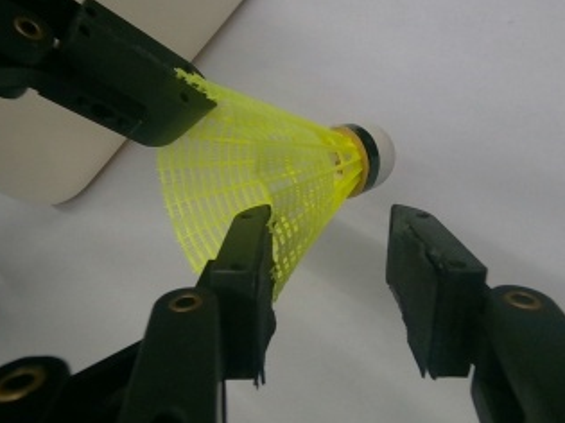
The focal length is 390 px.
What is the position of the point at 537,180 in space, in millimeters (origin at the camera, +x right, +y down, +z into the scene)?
(122, -15, 180)

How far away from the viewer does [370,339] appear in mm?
176

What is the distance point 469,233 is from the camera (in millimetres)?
181

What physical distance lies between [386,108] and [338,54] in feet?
0.180

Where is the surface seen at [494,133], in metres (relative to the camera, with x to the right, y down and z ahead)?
(0.109, -0.040, 0.196)

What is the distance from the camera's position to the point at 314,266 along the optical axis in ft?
0.648

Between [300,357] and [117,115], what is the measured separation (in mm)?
132

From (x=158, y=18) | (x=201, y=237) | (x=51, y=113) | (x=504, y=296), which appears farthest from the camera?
(x=158, y=18)

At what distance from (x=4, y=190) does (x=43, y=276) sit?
57mm

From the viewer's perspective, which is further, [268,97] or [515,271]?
[268,97]

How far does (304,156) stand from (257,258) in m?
0.037

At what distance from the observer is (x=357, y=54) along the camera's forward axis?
0.243m

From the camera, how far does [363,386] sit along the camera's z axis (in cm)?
16.9

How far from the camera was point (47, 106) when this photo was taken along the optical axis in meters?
0.212

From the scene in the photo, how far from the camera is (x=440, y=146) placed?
20.2 cm

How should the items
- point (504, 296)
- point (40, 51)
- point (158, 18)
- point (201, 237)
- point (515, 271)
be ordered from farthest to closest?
1. point (158, 18)
2. point (515, 271)
3. point (201, 237)
4. point (40, 51)
5. point (504, 296)

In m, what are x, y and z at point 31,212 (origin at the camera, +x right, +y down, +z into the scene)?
(-0.172, 0.001, 0.274)

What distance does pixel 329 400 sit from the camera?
171 mm

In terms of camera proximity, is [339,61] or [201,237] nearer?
[201,237]

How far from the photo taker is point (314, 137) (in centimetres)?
10.5

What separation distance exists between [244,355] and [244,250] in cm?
2.0

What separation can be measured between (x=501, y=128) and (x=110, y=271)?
23.2 centimetres

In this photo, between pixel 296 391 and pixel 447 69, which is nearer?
pixel 296 391
